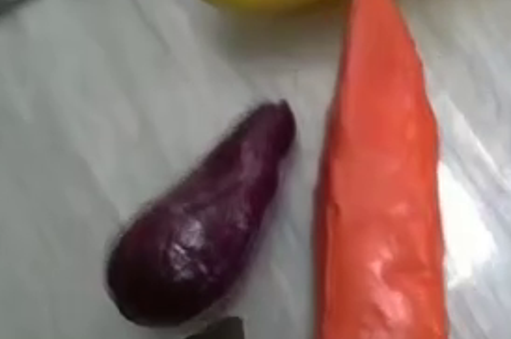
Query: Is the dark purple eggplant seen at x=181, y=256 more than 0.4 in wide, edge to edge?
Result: yes
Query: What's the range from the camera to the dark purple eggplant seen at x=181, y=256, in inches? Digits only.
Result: 4.6
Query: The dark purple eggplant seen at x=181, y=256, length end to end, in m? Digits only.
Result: 0.047
